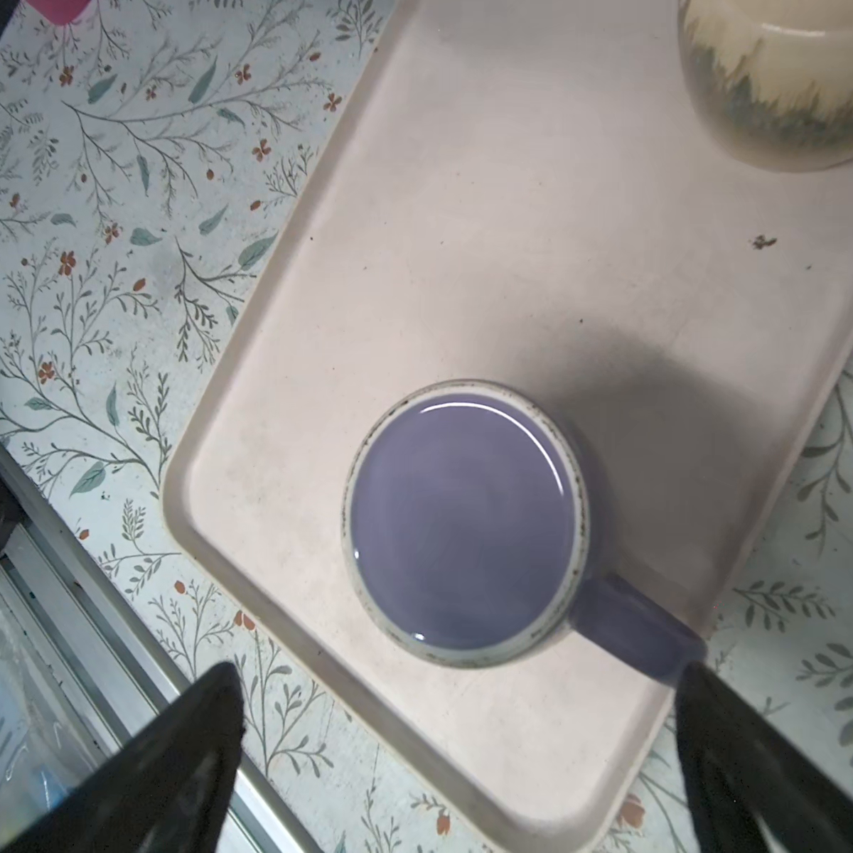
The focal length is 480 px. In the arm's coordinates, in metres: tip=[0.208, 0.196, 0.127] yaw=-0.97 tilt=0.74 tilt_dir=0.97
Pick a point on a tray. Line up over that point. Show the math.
Tray: at (529, 220)
Going straight down, the gripper lands at: (499, 658)
Offset right in the picture ≈ -0.005 m (measured in the arm's xy plane; from this camera angle, the point appears right of the landing spot)
Offset up in the picture ≈ 0.166 m
Picture right, in the arm's axes = (cos(yaw), sin(yaw)) = (cos(-0.97), sin(-0.97)) = (0.565, -0.825)
Picture up, in the arm's axes = (-sin(yaw), cos(yaw)) = (0.825, 0.565)
Move = offset right · picture right + offset up · picture up = -0.005 · (0.565, -0.825) + 0.166 · (0.825, 0.565) = (0.134, 0.098) m
Goal = tip + move = (0.208, 0.196) + (0.134, 0.098) = (0.342, 0.294) m
Length of the move = √(0.134² + 0.098²) = 0.166 m
Lined up already (within 0.02 m)? 0.166 ≥ 0.02, so no
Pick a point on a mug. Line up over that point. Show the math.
Mug: at (477, 537)
Going straight down, the gripper lands at: (499, 658)
Offset right in the picture ≈ -0.007 m
Offset up in the picture ≈ 0.028 m
Picture right, in the arm's axes = (cos(yaw), sin(yaw)) = (cos(-0.97), sin(-0.97)) = (0.565, -0.825)
Picture up, in the arm's axes = (-sin(yaw), cos(yaw)) = (0.825, 0.565)
Move = offset right · picture right + offset up · picture up = -0.007 · (0.565, -0.825) + 0.028 · (0.825, 0.565) = (0.019, 0.022) m
Goal = tip + move = (0.208, 0.196) + (0.019, 0.022) = (0.227, 0.218) m
Length of the move = √(0.019² + 0.022²) = 0.029 m
Lined up already (within 0.02 m)? 0.029 ≥ 0.02, so no
